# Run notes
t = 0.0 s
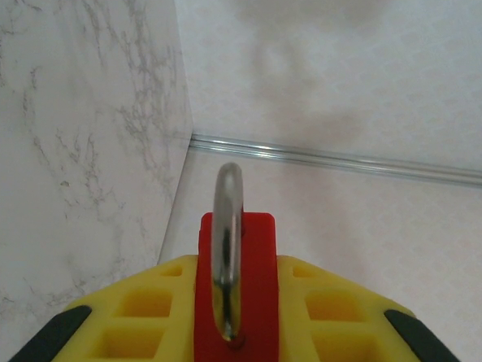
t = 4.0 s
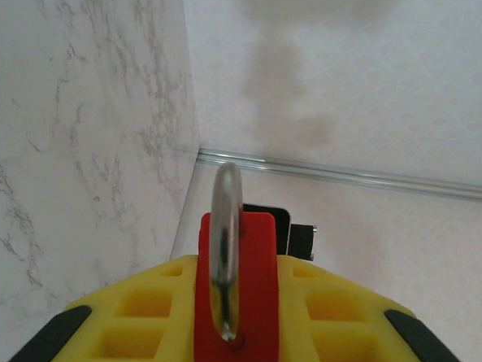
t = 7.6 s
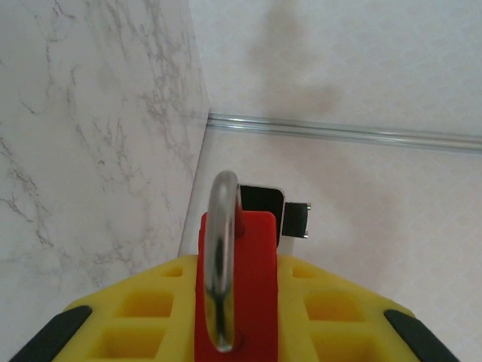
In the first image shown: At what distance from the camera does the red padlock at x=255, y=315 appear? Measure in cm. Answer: 7.5 cm
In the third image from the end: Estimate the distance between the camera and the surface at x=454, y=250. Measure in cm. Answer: 77.3 cm
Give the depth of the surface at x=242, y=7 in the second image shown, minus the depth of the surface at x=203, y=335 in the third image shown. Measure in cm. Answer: 47.3 cm
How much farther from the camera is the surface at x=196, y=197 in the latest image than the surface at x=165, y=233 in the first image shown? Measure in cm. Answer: 12.2 cm
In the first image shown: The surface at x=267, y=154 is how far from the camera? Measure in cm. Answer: 86.4 cm
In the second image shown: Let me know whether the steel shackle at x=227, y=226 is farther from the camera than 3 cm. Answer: yes
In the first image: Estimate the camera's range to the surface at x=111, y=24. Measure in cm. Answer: 34.1 cm
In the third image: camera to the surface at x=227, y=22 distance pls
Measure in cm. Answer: 62.8 cm
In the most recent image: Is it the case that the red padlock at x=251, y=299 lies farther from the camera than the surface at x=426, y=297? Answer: no
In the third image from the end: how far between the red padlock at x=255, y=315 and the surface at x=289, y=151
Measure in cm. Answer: 80.2 cm
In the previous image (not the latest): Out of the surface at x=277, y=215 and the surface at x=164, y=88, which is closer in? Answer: the surface at x=277, y=215
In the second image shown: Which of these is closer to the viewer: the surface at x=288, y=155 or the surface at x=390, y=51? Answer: the surface at x=390, y=51
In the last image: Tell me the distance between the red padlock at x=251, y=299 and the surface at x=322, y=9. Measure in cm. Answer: 61.4 cm
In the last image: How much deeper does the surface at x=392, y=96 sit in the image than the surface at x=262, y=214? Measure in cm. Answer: 65.3 cm
